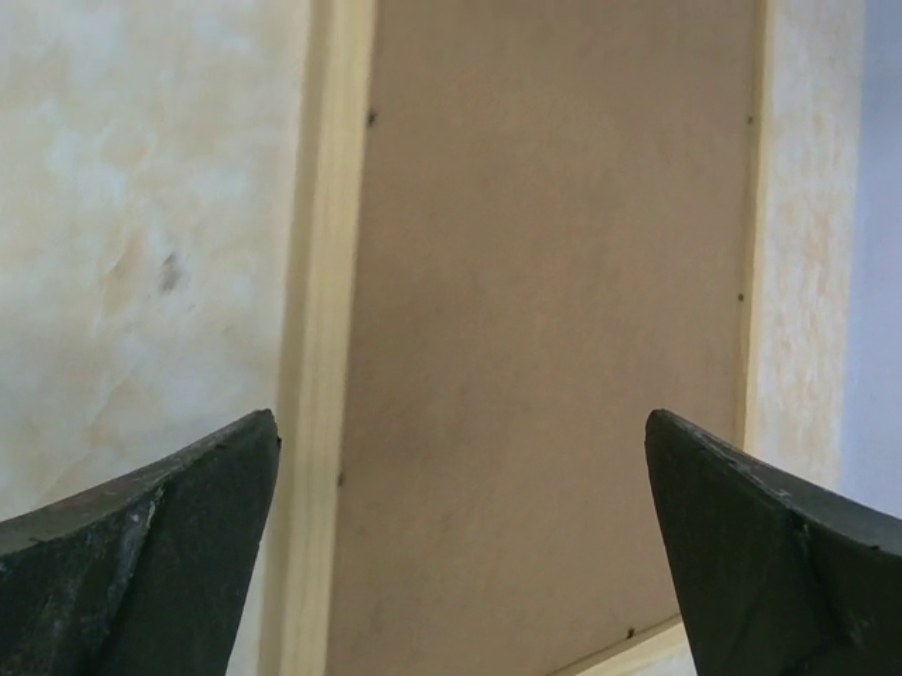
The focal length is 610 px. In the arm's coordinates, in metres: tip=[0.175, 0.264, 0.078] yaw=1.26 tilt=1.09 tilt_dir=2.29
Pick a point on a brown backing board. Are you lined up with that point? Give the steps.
Brown backing board: pixel (558, 147)
Going straight down, the gripper lands at: (308, 403)
Offset right in the image: about 0.125 m
Offset up in the image: about 0.111 m
Image right, in the arm's axes = (cos(yaw), sin(yaw)) = (cos(1.26), sin(1.26)) = (0.306, 0.952)
Image up, in the arm's axes = (-sin(yaw), cos(yaw)) = (-0.952, 0.306)
Move = offset right * image right + offset up * image up = 0.125 * (0.306, 0.952) + 0.111 * (-0.952, 0.306) = (-0.067, 0.153) m
New position = tip + move = (0.175, 0.264) + (-0.067, 0.153) = (0.108, 0.417) m
Distance to move = sqrt((-0.067)^2 + 0.153^2) = 0.167 m
Lined up (within 0.02 m)? 0.167 >= 0.02, so no
